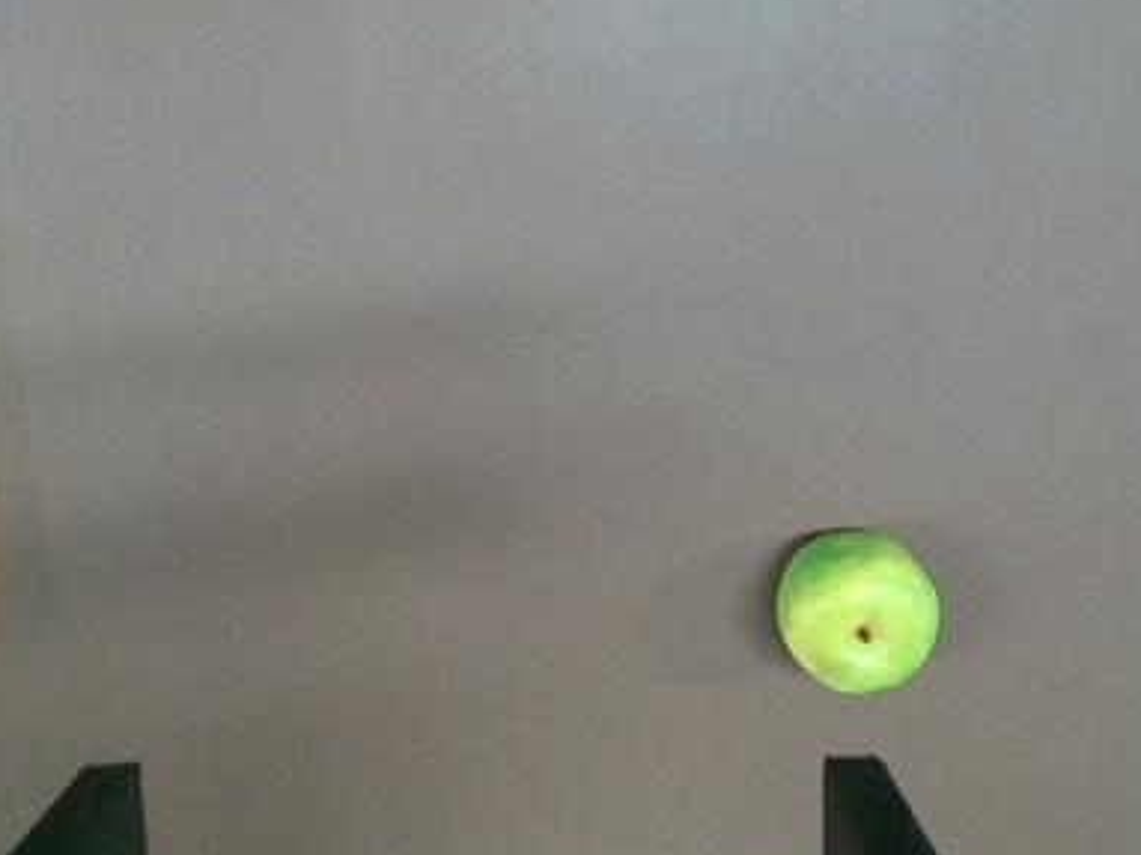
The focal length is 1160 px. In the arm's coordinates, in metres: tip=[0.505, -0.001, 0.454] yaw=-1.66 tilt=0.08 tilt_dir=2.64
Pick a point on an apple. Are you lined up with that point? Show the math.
Apple: at (856, 594)
Where the gripper would land: (559, 310)
Gap right in the image ≈ 0.149 m
Gap up in the image ≈ -0.137 m
Image right, in the arm's axes = (cos(yaw), sin(yaw)) = (cos(-1.66), sin(-1.66)) = (-0.089, -0.996)
Image up, in the arm's axes = (-sin(yaw), cos(yaw)) = (0.996, -0.089)
Move = gap right · image right + gap up · image up = 0.149 · (-0.089, -0.996) + (-0.137) · (0.996, -0.089) = (-0.150, -0.136) m
Target = tip + move = (0.505, -0.001) + (-0.150, -0.136) = (0.355, -0.137) m
Length of the move = √((-0.150)² + (-0.136)²) = 0.202 m
Lined up (within 0.02 m)? 0.202 ≥ 0.02, so no
